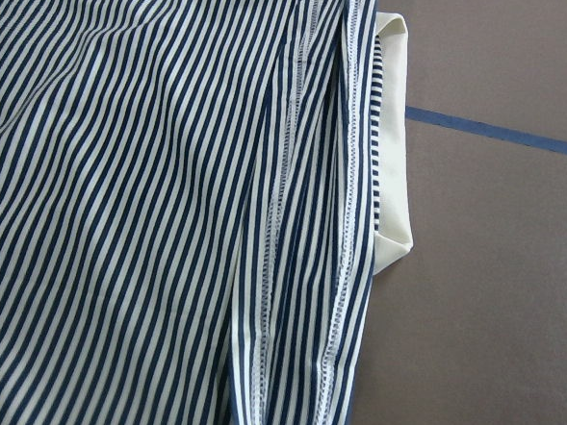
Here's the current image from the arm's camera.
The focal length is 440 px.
Need to know the nearer one: the spot at (307, 337) or the spot at (400, 46). Reply in plain English. -> From the camera's viewpoint, the closer of the spot at (307, 337) and the spot at (400, 46) is the spot at (307, 337).
Need to know the nearer one: the spot at (425, 400) or the spot at (127, 11). Reply in plain English. -> From the camera's viewpoint, the closer of the spot at (425, 400) and the spot at (127, 11) is the spot at (425, 400).
What's the distance from my viewpoint to the spot at (183, 252)? Reply in plain English. -> The spot at (183, 252) appears at a camera distance of 23.8 cm.
How far from the camera would you say the spot at (278, 252) is? Reply in plain English. -> Measured from the camera, the spot at (278, 252) is 23.4 cm away.
please estimate depth for the spot at (55, 349)
Reply in plain English. -> The camera is separated from the spot at (55, 349) by 21.6 cm.
Quick check: how far is the spot at (425, 400) from the spot at (55, 349)? Reply in plain English. -> The spot at (425, 400) and the spot at (55, 349) sit about 18.4 cm from each other.
The spot at (183, 252) and the spot at (278, 252): distance? Reply in plain English. -> The distance from the spot at (183, 252) to the spot at (278, 252) is 5.1 cm.
